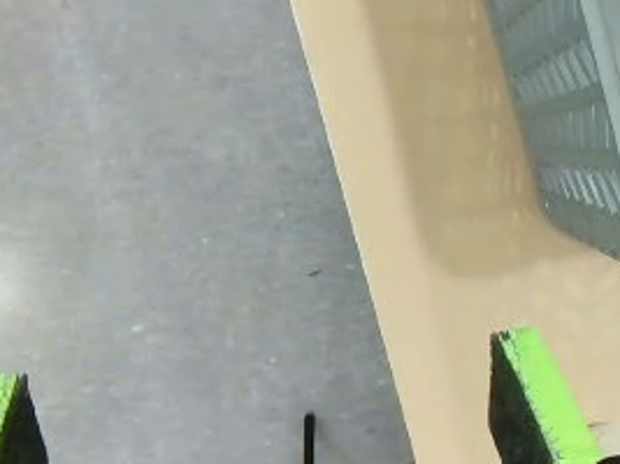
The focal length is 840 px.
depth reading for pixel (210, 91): 119.1 cm.
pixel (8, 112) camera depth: 119.7 cm.
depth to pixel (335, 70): 32.2 cm.
